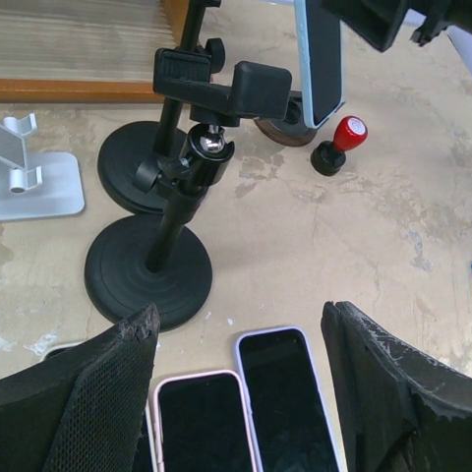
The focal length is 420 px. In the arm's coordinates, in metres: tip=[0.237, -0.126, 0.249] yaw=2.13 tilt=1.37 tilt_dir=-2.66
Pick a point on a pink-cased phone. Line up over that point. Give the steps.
Pink-cased phone: pixel (224, 371)
Spot straight below the gripper: (149, 407)
Gap right in the picture ≈ 0.057 m
Gap up in the picture ≈ 0.031 m
Picture right, in the arm's axes = (cos(yaw), sin(yaw)) = (cos(2.13), sin(2.13)) = (-0.531, 0.848)
Picture up, in the arm's axes = (-sin(yaw), cos(yaw)) = (-0.848, -0.531)
Move = gap right × picture right + gap up × picture up = 0.057 × (-0.531, 0.848) + 0.031 × (-0.848, -0.531) = (-0.057, 0.032) m
New position = tip + move = (0.237, -0.126) + (-0.057, 0.032) = (0.180, -0.094) m
Length of the move = √((-0.057)² + 0.032²) = 0.065 m
Lined up already (within 0.02 m)? 0.065 ≥ 0.02, so no
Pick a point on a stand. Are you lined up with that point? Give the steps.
Stand: pixel (38, 179)
Spot straight below the gripper: (149, 407)
Gap right in the picture ≈ -0.115 m
Gap up in the picture ≈ 0.148 m
Picture right, in the arm's axes = (cos(yaw), sin(yaw)) = (cos(2.13), sin(2.13)) = (-0.531, 0.848)
Picture up, in the arm's axes = (-sin(yaw), cos(yaw)) = (-0.848, -0.531)
Move = gap right × picture right + gap up × picture up = -0.115 × (-0.531, 0.848) + 0.148 × (-0.848, -0.531) = (-0.064, -0.176) m
New position = tip + move = (0.237, -0.126) + (-0.064, -0.176) = (0.173, -0.302) m
Length of the move = √((-0.064)² + (-0.176)²) = 0.187 m
Lined up (within 0.02 m)? 0.187 ≥ 0.02, so no
